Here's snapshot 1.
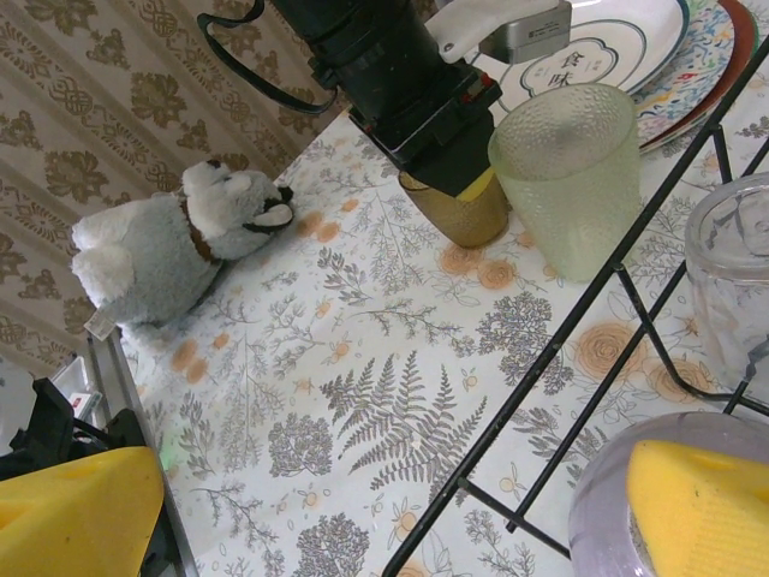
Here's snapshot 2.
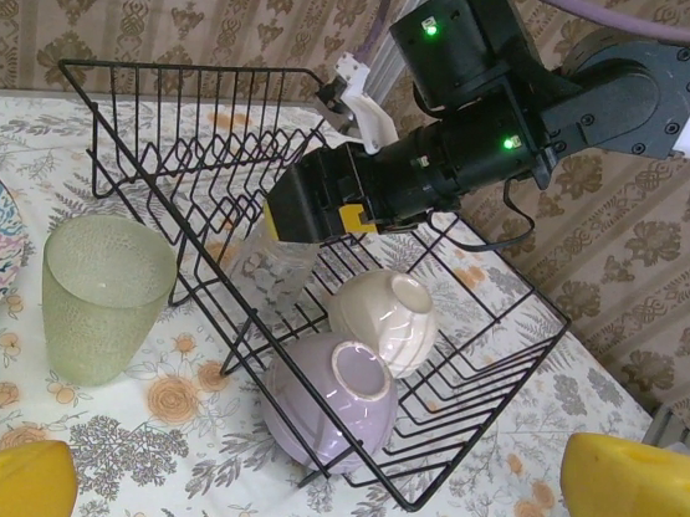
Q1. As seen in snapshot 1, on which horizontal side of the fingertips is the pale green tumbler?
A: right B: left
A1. A: right

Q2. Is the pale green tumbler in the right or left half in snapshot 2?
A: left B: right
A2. A: left

